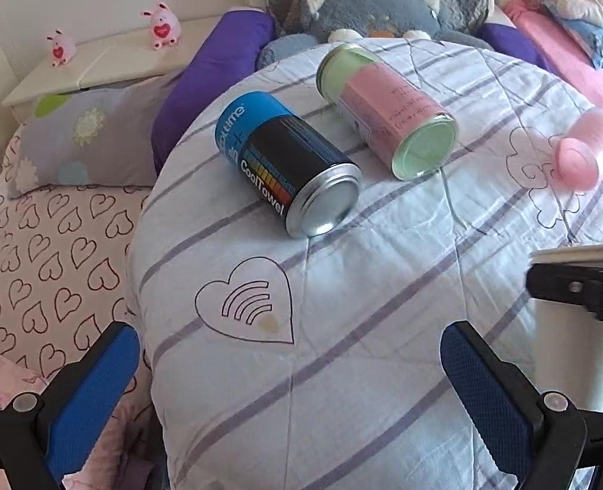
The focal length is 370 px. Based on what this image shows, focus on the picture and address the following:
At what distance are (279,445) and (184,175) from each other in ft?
0.78

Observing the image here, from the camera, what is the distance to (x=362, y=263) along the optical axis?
250 mm

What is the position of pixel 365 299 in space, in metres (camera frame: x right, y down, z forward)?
(0.042, 0.036, 0.235)

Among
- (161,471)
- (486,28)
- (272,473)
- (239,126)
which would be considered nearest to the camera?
(272,473)

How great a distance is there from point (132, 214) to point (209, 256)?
2.356ft

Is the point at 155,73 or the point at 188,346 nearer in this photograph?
the point at 188,346

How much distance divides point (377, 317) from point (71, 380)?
186 mm

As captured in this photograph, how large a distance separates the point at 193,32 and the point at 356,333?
1256 millimetres

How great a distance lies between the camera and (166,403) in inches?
8.65

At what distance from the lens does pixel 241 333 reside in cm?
22.6

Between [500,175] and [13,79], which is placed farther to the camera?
[13,79]

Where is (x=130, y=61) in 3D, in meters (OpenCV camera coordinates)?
(-0.582, -0.620, 1.033)

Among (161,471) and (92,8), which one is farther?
(92,8)

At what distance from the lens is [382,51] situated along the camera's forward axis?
42.3 cm

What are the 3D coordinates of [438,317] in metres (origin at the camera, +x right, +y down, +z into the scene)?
(0.089, 0.048, 0.223)

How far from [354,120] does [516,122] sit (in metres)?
0.19

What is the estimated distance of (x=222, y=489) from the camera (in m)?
0.21

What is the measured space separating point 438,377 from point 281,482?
0.11m

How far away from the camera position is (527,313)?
0.710ft

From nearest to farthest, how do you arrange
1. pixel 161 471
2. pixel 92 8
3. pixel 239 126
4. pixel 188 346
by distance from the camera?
1. pixel 188 346
2. pixel 239 126
3. pixel 161 471
4. pixel 92 8

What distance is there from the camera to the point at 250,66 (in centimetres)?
77.5

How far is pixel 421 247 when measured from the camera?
25.4 cm

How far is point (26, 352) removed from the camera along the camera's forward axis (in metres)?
0.66
